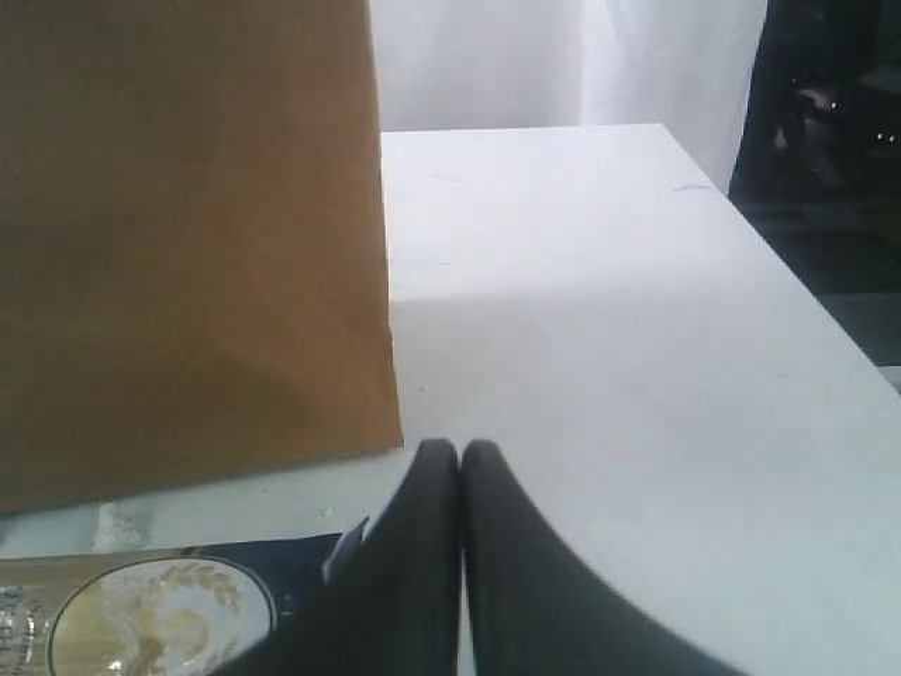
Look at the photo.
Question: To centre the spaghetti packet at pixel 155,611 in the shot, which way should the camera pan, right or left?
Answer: left

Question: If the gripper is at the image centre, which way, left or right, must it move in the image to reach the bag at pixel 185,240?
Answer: left

